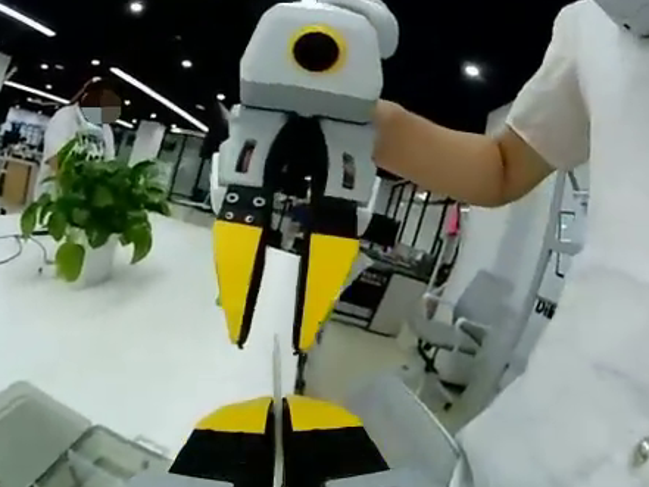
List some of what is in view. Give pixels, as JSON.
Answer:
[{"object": "thin clear divider", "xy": [274, 368]}]

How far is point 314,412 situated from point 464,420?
207.1 cm

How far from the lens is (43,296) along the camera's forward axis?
0.405 m

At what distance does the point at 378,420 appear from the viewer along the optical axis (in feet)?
0.896

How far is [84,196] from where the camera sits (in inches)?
19.24

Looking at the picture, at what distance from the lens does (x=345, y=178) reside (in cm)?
14.7

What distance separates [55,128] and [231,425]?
67.66 inches

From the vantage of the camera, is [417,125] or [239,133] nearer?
[239,133]

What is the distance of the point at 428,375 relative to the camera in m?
2.243

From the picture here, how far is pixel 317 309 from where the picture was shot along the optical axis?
0.115m

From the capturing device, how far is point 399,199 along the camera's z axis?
5443 millimetres

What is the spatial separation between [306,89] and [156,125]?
571.9 cm

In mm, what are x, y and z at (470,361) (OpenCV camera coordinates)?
(1019, 770, 1843)

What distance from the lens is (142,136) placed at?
4.588 metres

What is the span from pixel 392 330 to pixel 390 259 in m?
0.758

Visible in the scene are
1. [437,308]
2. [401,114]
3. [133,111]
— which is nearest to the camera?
[401,114]

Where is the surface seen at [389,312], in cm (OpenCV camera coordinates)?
(67.0, 68.9, 306.0)

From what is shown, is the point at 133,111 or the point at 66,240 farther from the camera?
the point at 133,111
